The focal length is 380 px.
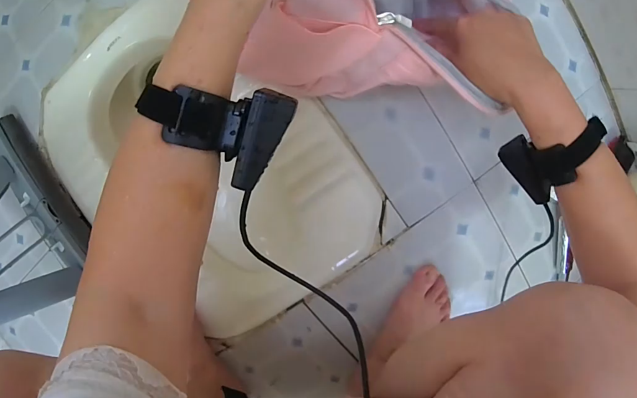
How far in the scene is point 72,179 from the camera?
19.32 inches

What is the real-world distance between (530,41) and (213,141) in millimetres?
305

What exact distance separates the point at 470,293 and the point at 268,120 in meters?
0.46

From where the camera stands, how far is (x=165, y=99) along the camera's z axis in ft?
0.72

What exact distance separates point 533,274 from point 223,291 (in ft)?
1.63

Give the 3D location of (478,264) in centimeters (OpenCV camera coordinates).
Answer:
(24.6, 10.5, 54.9)

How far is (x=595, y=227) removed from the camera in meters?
0.26

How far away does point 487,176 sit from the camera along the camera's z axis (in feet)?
1.68

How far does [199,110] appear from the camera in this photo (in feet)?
0.73

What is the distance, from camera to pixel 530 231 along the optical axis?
0.54 m

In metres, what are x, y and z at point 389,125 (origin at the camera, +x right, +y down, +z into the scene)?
(0.092, -0.096, 0.486)

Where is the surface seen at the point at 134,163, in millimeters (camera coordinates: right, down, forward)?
(-116, -21, 219)

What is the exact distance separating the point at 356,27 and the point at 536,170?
0.22 meters

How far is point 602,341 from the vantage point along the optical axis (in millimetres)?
146

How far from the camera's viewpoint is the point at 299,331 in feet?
1.82

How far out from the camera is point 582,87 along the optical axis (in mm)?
483
